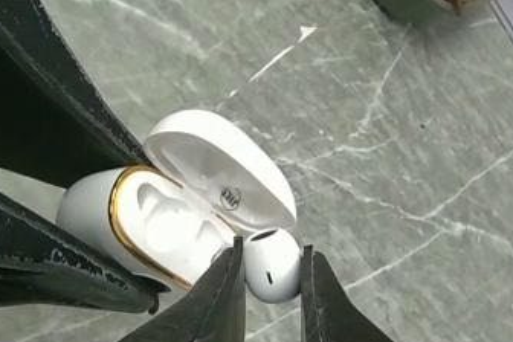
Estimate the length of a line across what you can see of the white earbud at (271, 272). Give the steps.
Real span ~ 1.8 cm
Edge pixels: (271, 229), (271, 303)
Span in pixels = 303 - 229 = 74 px
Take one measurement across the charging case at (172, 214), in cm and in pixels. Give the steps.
Real span ~ 4.6 cm
Edge pixels: (114, 257), (260, 149)
Span in pixels = sqrt((260 - 114)**2 + (257 - 149)**2) = 182 px
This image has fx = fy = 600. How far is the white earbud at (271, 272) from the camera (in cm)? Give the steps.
Distance from the camera = focal length * real span / span in pixels = 600 * 1.8 / 74 = 14.6 cm
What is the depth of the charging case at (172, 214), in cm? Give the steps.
Distance from the camera = focal length * real span / span in pixels = 600 * 4.6 / 182 = 15.2 cm
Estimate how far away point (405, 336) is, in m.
0.50
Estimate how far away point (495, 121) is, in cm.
66.0
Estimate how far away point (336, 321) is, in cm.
9.8
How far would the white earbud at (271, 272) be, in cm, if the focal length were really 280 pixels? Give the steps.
Distance from the camera = focal length * real span / span in pixels = 280 * 1.8 / 74 = 6.8 cm
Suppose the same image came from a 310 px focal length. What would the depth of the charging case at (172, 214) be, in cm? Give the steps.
Distance from the camera = focal length * real span / span in pixels = 310 * 4.6 / 182 = 7.8 cm
